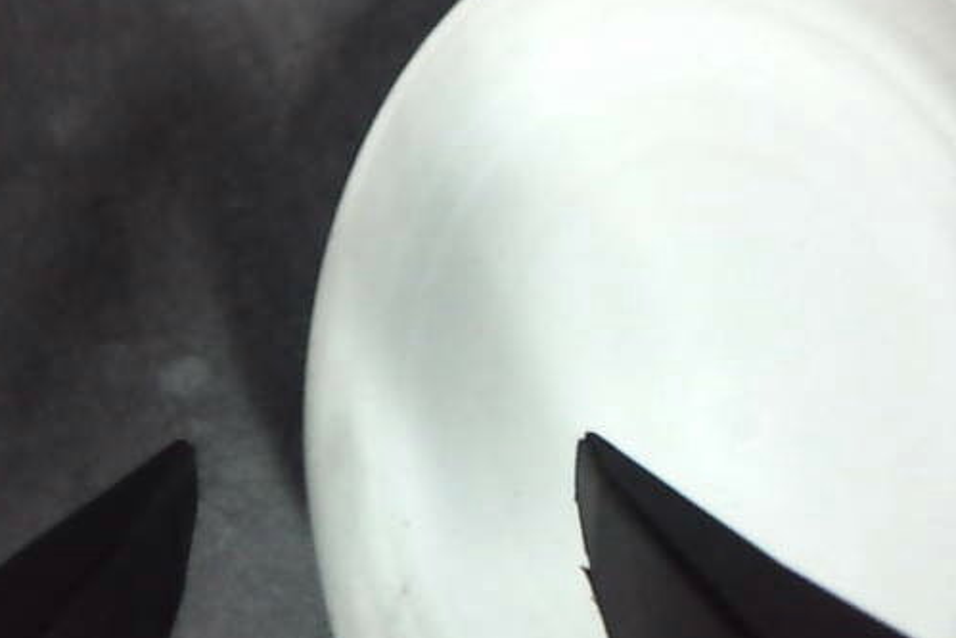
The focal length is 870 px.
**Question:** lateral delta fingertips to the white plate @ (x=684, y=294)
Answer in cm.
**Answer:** right: 6 cm

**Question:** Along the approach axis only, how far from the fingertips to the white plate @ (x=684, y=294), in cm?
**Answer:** about 7 cm

